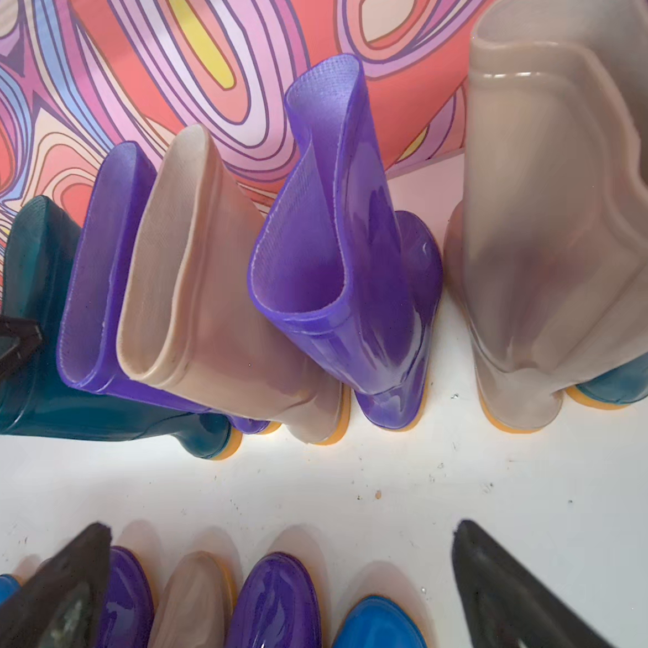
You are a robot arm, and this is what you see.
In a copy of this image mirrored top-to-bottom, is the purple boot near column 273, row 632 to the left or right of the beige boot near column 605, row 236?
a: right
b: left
b
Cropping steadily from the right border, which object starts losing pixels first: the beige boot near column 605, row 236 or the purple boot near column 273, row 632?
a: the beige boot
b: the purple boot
a
